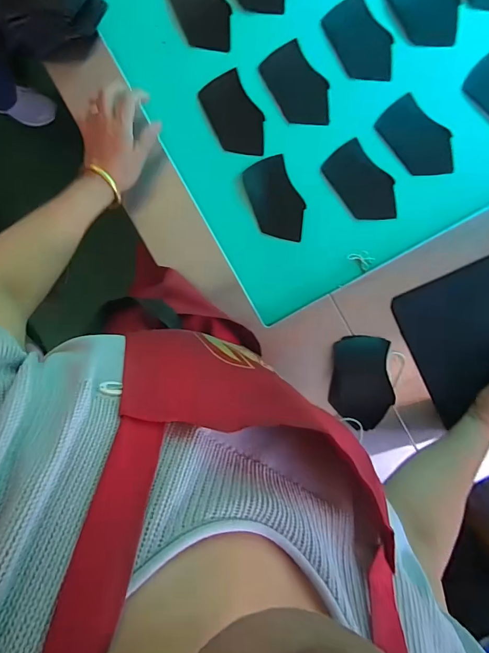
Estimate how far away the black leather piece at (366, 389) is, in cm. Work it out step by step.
Endpoints: (361, 335), (362, 431)
Actual size ~ 13.8 cm
Size in pixels = sqrt((362 - 361)**2 + (431 - 335)**2) = 96 px
Focal length ~ 380 px
Depth = focal length * actual size / size in pixels = 380 * 13.8 / 96 = 54.6 cm
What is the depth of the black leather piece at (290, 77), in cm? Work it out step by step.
Endpoints: (281, 46), (327, 125)
Actual size ~ 13.7 cm
Size in pixels = sqrt((327 - 281)**2 + (125 - 46)**2) = 91 px
Depth = focal length * actual size / size in pixels = 380 * 13.7 / 91 = 57.2 cm
